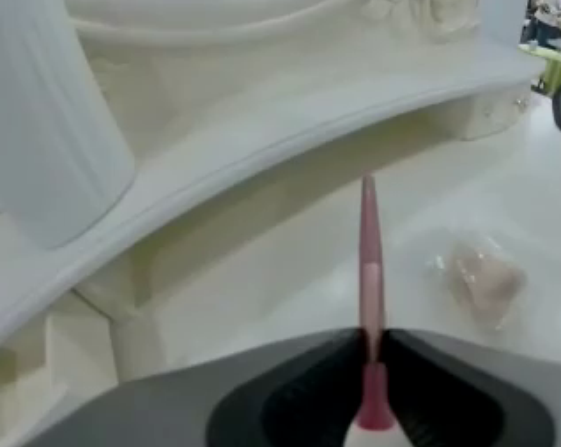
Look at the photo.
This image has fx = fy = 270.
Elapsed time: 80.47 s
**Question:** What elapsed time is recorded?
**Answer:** 80.47 s

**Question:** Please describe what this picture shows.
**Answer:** A gripper with dark fingers holds a slender pink pointed item above a white surface, beside a cream-white piece of furniture with a curved raised shelf and a small plastic-wrapped item.

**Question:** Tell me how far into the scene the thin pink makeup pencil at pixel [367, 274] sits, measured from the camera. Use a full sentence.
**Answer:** The thin pink makeup pencil at pixel [367, 274] has a depth from the camera of 11.8 centimeters.

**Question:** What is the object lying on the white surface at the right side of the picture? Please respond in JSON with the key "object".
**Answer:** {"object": "small pinkish-beige item in clear plastic wrapping"}

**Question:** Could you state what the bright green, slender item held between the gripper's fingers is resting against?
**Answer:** The slender item between the gripper's fingers is pink, not bright green.

